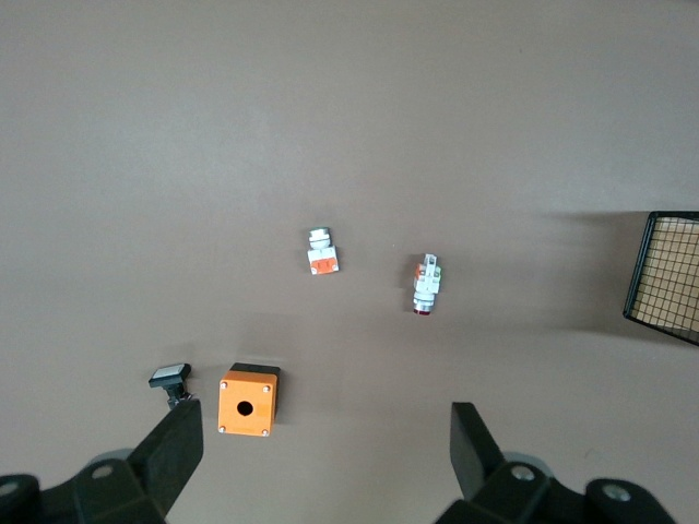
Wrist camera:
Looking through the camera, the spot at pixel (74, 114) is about 22.7in away.
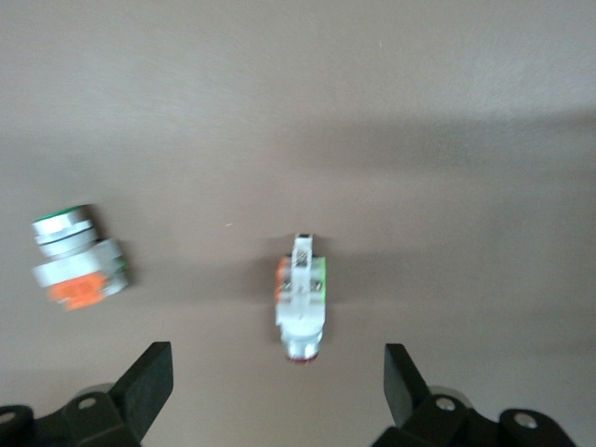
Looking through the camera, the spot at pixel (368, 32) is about 8.4in away.
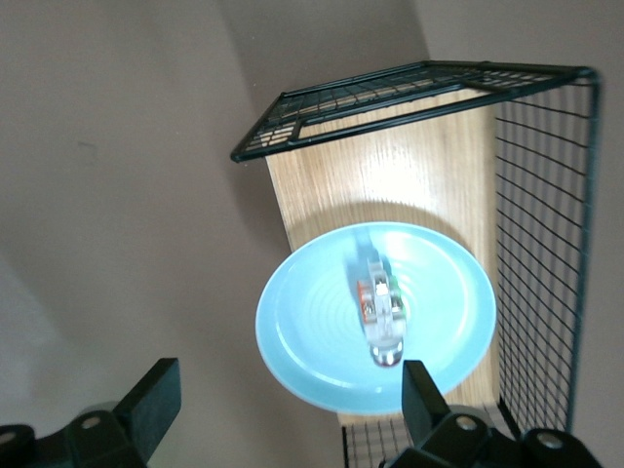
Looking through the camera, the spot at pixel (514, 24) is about 14.1in away.
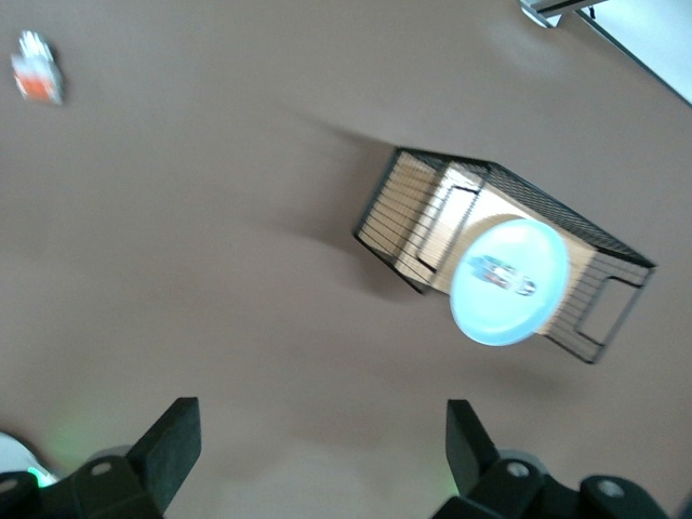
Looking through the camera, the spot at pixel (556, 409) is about 37.6in away.
